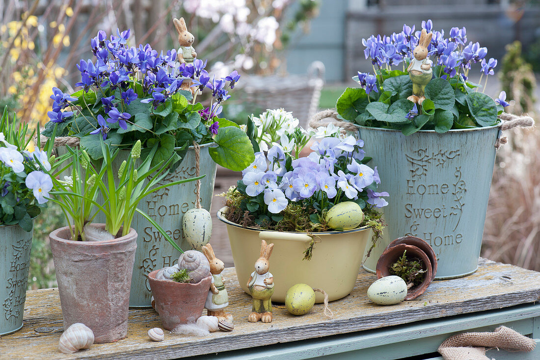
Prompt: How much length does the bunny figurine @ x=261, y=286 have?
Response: 9.7 cm

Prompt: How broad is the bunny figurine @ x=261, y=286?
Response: 3.2 cm

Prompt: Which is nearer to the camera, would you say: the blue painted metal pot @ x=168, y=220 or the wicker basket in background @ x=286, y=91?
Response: the blue painted metal pot

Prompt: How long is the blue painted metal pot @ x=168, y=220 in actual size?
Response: 22.9 cm

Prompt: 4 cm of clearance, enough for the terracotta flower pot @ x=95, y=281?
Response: nope

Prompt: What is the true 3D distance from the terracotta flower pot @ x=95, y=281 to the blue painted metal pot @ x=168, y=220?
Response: 14.6 cm

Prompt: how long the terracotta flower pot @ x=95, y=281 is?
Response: 14.0 cm

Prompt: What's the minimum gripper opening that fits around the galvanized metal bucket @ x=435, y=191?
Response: 20.8 cm

